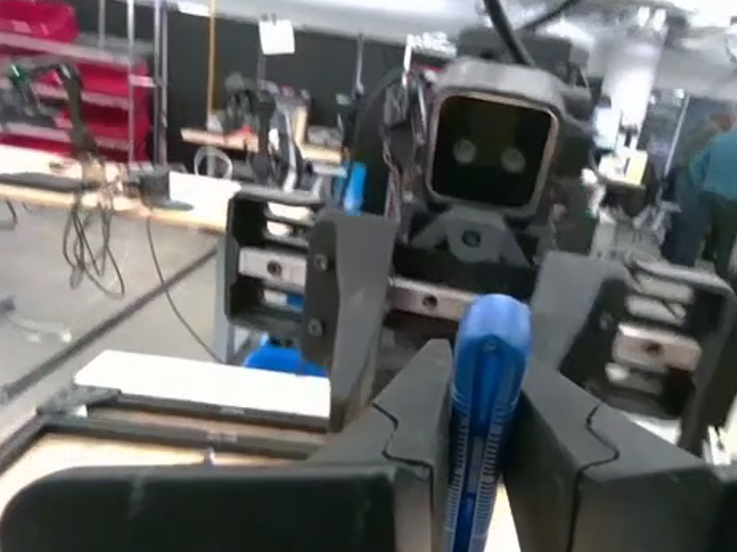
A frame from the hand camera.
Say the depth of pixel (257,444). Use feet. A rough figure will do. Answer in JSON. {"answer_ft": 2}
